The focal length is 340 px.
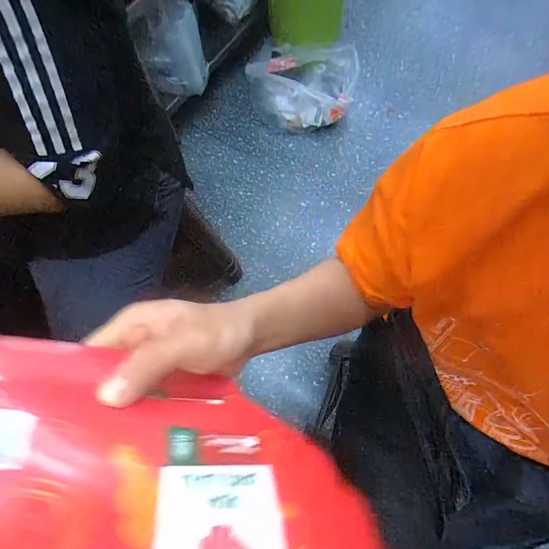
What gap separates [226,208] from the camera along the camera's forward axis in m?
1.45

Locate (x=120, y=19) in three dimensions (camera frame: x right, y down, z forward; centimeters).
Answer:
(-23.5, -38.9, 52.3)

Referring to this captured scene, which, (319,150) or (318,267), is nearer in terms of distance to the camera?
(318,267)

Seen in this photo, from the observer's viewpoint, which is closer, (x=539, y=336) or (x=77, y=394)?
(x=77, y=394)

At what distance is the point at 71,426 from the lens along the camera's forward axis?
171 mm

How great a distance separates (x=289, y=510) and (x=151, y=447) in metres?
0.09

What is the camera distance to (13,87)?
0.38m

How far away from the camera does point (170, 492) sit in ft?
0.57

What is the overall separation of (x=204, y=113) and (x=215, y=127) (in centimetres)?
7.4

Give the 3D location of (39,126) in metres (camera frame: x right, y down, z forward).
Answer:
(-0.274, -0.173, 0.402)

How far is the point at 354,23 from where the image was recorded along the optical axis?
1.26 meters

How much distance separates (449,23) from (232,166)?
3.664 ft

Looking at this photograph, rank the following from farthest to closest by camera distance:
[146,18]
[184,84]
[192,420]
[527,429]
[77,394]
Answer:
[184,84] → [146,18] → [527,429] → [192,420] → [77,394]

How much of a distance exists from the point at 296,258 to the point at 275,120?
24.59 inches

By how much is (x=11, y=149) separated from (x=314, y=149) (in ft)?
4.00

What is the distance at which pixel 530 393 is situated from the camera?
0.891 ft

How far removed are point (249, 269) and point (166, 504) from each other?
1.19 metres

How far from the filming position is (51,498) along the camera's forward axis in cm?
14.6

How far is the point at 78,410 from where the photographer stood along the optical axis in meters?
0.18

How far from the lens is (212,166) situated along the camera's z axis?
4.937ft

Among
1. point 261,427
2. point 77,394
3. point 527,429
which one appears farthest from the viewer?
point 527,429

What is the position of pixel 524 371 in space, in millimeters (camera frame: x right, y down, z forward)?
(196, 76, 262)

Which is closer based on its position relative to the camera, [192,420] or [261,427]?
[192,420]
